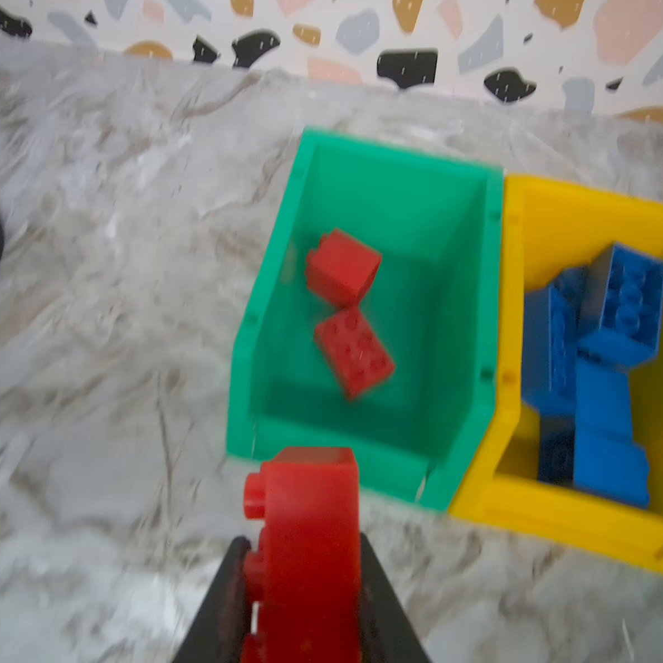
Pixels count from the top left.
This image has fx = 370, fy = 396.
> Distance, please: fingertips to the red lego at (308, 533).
2.5cm
